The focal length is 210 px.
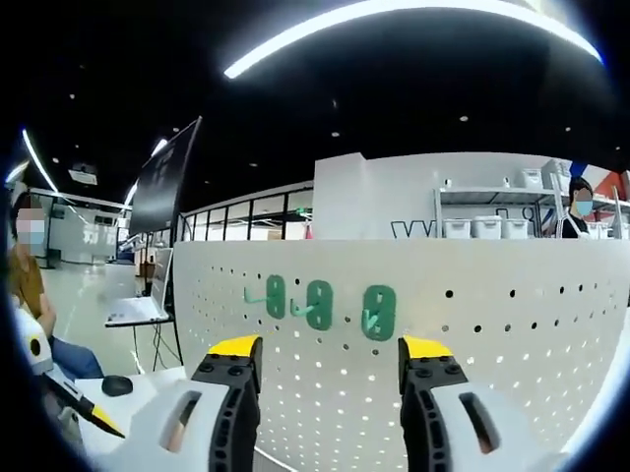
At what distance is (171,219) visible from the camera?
454 mm

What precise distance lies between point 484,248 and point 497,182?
2.829 metres

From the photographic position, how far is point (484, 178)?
1994 mm

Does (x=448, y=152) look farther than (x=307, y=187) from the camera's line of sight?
No

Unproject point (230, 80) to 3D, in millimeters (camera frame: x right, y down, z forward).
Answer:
(-898, -1529, 1365)

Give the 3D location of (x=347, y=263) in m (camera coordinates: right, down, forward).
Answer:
(0.017, 0.017, 0.165)

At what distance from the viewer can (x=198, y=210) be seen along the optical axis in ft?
17.382

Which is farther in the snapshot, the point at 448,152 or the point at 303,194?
the point at 303,194

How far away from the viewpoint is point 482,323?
0.109 metres

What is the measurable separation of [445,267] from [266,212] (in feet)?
14.360

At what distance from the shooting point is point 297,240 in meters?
0.191

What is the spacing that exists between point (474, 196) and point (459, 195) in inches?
8.56

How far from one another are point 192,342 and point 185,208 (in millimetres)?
6435

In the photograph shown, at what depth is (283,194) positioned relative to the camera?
159.86 inches

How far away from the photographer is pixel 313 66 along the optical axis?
1.483 m

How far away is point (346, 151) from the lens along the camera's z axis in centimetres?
287.4

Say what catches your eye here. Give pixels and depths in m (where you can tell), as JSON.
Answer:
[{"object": "seated person", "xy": [30, 295]}, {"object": "dark monitor", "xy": [167, 177], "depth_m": 0.504}, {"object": "pegboard", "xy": [493, 334], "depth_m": 0.103}]

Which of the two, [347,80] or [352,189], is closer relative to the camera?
[347,80]
